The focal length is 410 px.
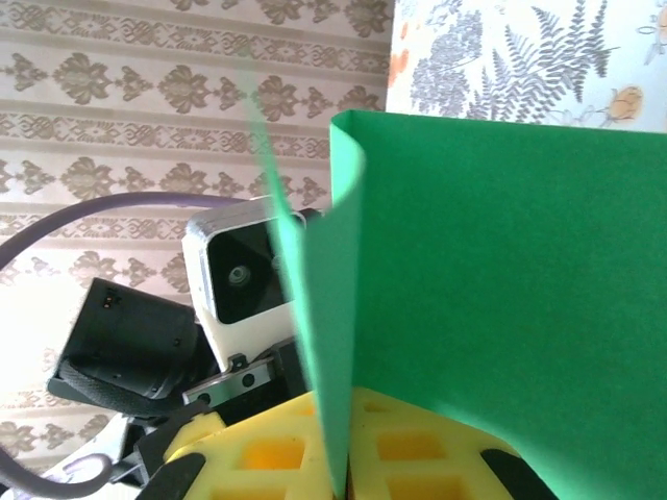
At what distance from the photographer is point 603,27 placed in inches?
9.56

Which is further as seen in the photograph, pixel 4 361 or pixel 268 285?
pixel 4 361

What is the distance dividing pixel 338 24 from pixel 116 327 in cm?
57.6

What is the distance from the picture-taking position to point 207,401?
170 mm

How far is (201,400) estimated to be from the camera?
15.4 centimetres

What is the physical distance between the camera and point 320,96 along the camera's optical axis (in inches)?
24.86

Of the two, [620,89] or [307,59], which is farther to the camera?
[307,59]

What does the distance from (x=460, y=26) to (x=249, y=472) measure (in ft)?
1.469

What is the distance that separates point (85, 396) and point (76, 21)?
0.542m

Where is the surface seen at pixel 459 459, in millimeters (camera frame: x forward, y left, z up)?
(60, -18, -31)

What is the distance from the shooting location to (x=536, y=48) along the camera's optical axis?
297mm

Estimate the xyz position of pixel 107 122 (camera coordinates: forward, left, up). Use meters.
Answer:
(0.567, 0.322, 0.179)

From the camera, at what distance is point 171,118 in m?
0.587

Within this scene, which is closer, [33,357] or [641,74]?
[641,74]

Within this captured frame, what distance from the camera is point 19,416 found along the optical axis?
2.072 ft

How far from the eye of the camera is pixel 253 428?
70 mm

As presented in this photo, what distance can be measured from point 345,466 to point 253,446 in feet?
0.052
